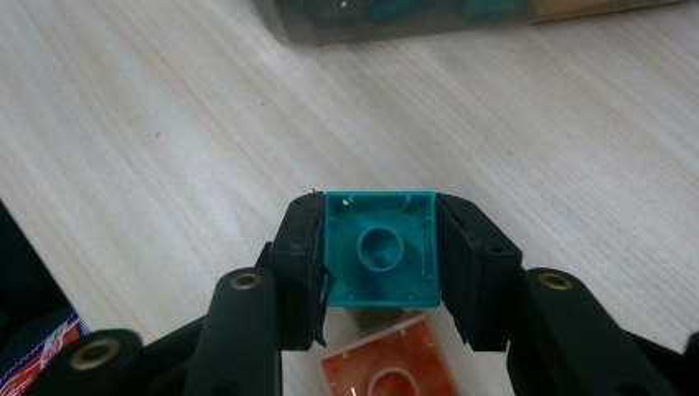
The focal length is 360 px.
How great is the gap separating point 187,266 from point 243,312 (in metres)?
0.07

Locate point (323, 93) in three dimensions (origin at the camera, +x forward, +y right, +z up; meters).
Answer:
(0.136, -0.009, 0.040)

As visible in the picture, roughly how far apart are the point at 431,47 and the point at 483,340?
0.11m

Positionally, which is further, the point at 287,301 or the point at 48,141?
the point at 48,141

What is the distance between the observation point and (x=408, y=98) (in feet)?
0.44

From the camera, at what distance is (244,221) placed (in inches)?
4.98

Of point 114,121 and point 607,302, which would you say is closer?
point 607,302

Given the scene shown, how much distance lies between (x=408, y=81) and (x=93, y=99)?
0.406ft

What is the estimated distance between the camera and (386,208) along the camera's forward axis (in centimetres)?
9.5

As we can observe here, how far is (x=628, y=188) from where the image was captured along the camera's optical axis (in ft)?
0.40

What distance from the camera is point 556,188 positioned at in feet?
0.41

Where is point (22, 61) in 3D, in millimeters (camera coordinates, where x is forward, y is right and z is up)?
(146, -134, 56)

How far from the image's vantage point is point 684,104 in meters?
0.13

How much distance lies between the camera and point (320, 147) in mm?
131

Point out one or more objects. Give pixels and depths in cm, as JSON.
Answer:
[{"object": "teal brick", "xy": [379, 251], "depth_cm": 9.2}, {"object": "counter", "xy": [164, 124], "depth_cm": 13.7}]

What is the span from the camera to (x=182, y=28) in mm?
146

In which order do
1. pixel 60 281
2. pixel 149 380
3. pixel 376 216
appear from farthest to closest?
pixel 60 281 > pixel 376 216 > pixel 149 380

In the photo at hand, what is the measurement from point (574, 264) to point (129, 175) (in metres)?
0.16
